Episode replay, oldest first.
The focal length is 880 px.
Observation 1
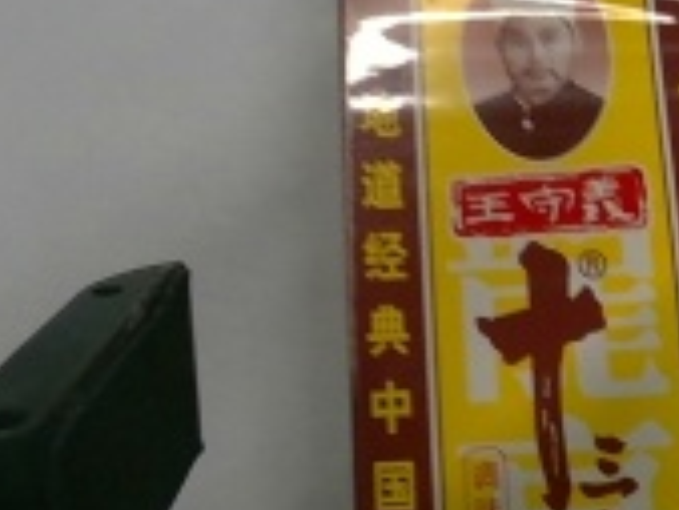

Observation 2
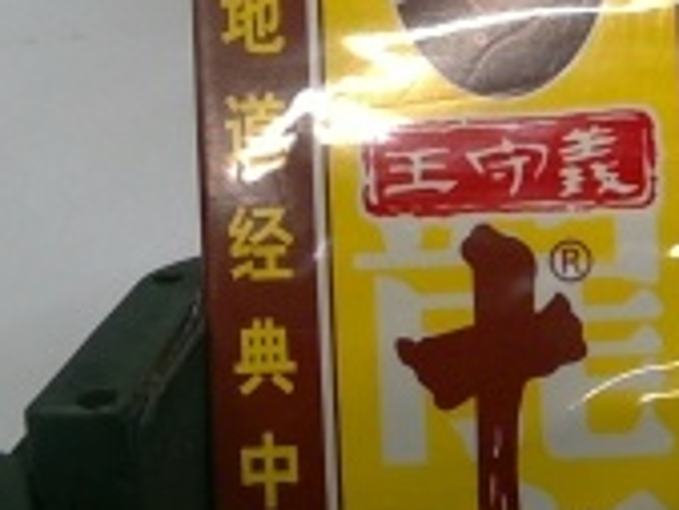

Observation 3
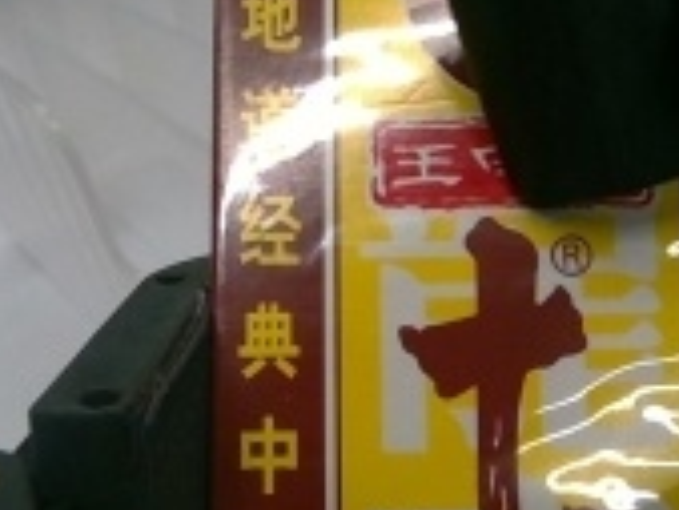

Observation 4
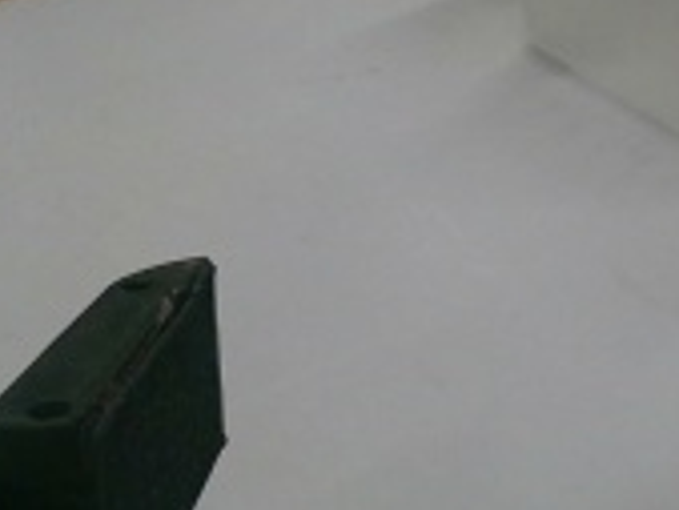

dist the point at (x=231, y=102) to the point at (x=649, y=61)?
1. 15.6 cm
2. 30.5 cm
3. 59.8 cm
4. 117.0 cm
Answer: 1
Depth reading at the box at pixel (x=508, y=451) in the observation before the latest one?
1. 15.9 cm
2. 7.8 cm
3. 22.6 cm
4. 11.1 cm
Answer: 2
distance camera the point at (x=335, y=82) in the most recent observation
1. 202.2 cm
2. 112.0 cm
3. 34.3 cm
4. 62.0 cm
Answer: 3
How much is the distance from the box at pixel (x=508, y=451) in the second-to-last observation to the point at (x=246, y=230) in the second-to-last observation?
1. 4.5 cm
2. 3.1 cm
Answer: 2
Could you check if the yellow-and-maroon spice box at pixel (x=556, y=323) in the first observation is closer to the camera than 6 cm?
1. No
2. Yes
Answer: 1
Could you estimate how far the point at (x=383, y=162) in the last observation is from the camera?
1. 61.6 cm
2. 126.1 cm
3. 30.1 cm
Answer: 3
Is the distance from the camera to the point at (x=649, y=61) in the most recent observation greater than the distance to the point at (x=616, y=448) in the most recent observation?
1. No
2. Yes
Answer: 2
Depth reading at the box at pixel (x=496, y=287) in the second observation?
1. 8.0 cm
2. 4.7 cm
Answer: 1
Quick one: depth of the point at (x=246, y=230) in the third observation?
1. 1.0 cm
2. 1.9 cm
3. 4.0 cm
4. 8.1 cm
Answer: 4
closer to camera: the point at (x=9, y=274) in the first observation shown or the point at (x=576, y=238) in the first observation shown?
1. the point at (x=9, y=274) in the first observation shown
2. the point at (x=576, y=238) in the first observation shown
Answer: 2
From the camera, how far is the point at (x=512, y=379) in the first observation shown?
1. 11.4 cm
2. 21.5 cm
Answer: 1
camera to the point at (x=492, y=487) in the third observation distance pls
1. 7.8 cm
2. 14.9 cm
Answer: 1
